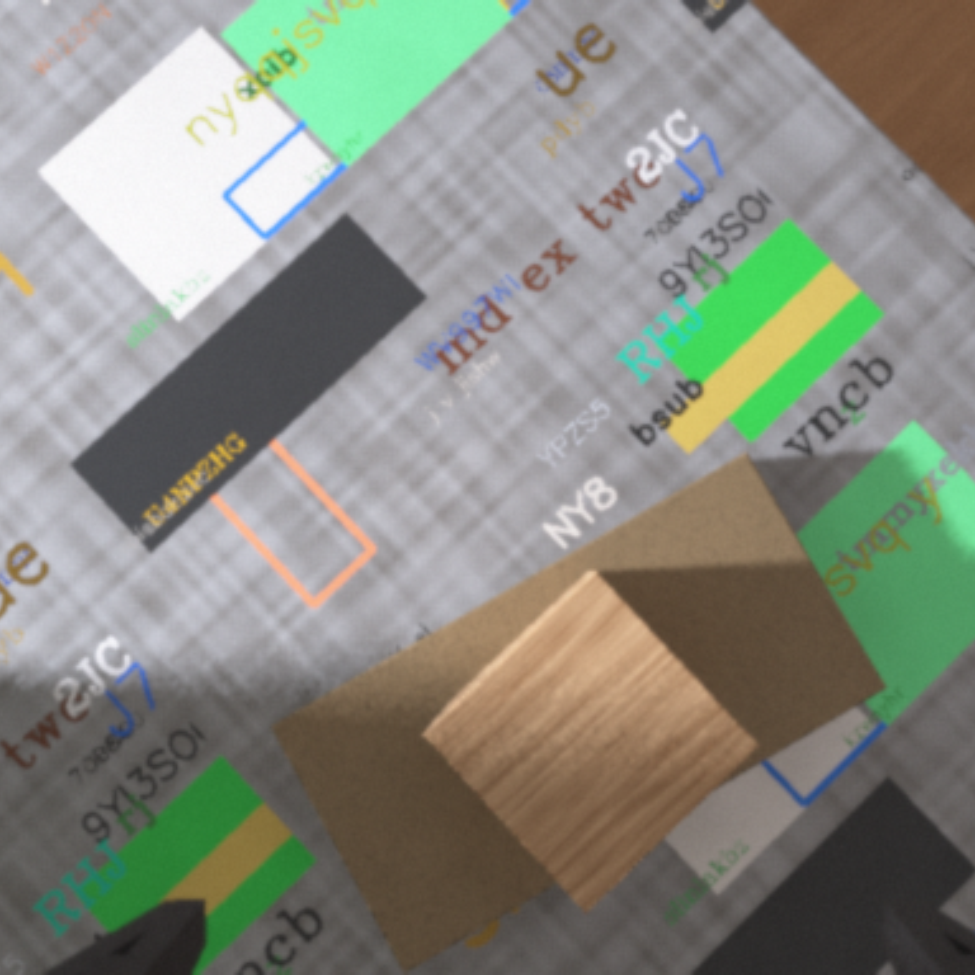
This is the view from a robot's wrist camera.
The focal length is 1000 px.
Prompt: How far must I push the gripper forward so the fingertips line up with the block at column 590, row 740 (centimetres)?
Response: 9.0 centimetres

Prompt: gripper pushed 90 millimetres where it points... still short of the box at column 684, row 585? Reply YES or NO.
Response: YES

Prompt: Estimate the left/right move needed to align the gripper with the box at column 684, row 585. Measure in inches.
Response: right 1.4 inches

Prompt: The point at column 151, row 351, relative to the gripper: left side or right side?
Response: left

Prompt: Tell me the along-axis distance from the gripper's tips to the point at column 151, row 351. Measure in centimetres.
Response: 18.4 centimetres

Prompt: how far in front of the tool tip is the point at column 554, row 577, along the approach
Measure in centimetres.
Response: 14.6 centimetres

